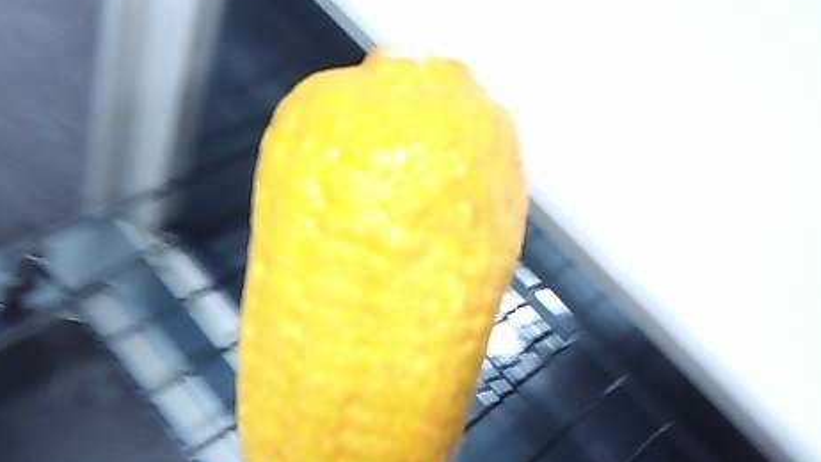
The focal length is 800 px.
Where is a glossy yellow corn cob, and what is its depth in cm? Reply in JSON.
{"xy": [391, 199], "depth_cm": 9.5}
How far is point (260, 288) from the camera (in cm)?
10.8
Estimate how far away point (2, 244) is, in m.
0.347
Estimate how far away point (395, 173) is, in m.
0.095
